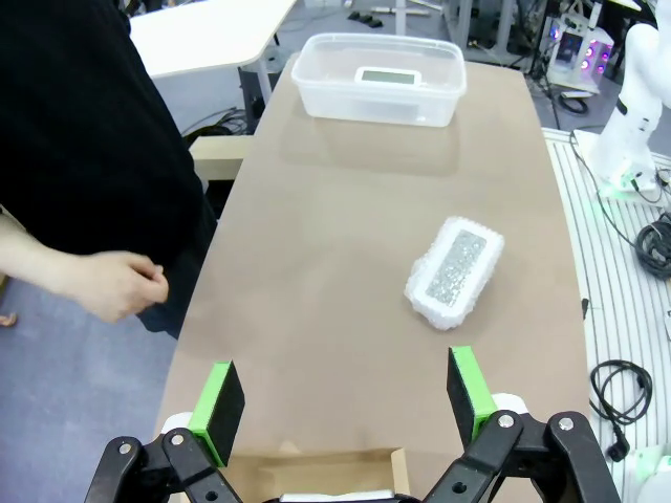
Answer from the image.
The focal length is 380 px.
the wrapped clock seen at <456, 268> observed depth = 48.2 centimetres
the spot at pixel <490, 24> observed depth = 225.5 centimetres
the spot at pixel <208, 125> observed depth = 212.6 centimetres
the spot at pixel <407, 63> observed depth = 75.5 centimetres
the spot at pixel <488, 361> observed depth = 47.7 centimetres
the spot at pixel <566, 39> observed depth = 191.4 centimetres
